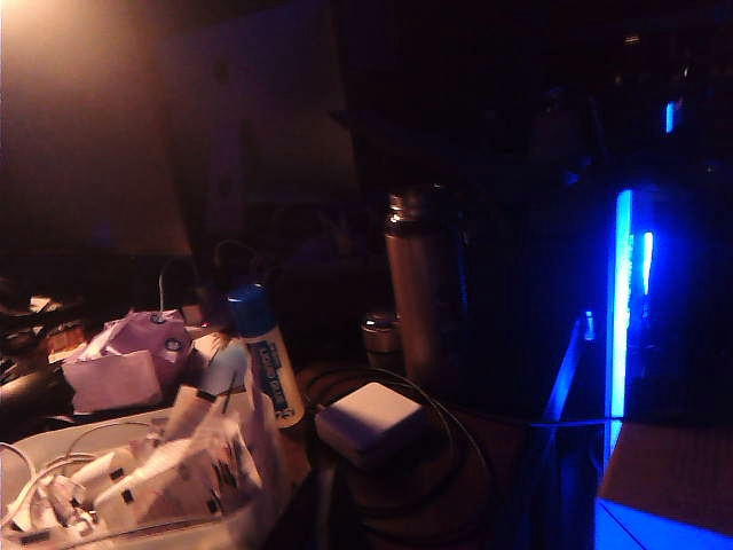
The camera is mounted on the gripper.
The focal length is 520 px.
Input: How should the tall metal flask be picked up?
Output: Grip it around the body, keeping it upright
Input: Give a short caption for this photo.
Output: Cluttered desk in dim light with a blue glow
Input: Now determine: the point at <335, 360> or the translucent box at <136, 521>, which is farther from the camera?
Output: the point at <335, 360>
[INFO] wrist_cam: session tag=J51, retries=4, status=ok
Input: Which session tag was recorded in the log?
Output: The session tag recorded was J51.
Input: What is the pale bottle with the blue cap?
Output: A bottle of liquid glue
